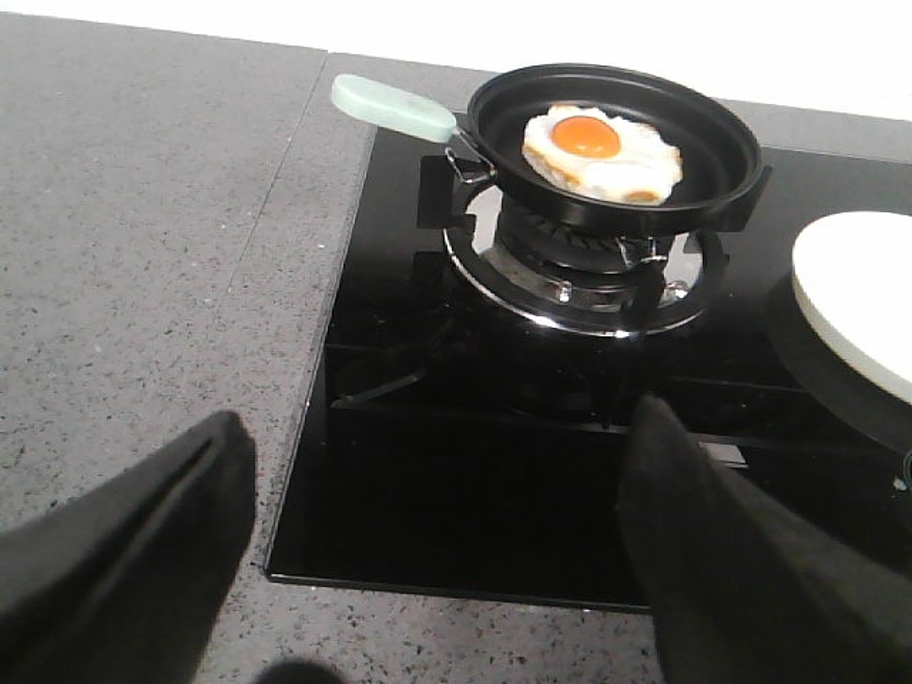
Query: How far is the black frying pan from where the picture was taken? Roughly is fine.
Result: 18 in.
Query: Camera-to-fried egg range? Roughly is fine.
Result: 16 in.
